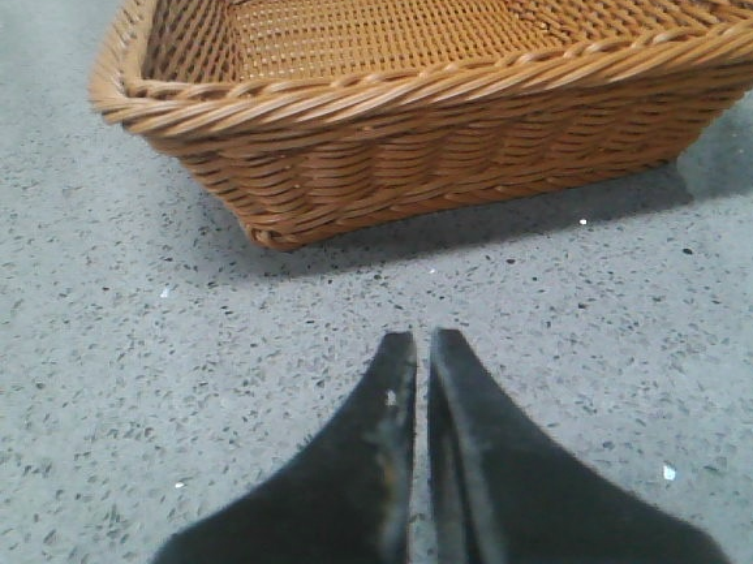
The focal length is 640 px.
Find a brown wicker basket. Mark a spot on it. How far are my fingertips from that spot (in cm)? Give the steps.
Where the fingertips would meet: pixel (415, 407), depth ≈ 11.6 cm
Brown wicker basket: pixel (443, 84), depth ≈ 17.3 cm
Forward = object depth - fingertip depth = 17.3 - 11.6 = 5.7 cm
Right of the fingertips ≈ 0.7 cm
Down from the fingertips ≈ -7.1 cm
Distance = √(forward² + right² + down²) = √(5.7² + 0.7² + (-7.1)²) = 9.1 cm
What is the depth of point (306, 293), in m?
0.204
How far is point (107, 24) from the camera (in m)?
0.452
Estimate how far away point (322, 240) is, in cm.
22.7
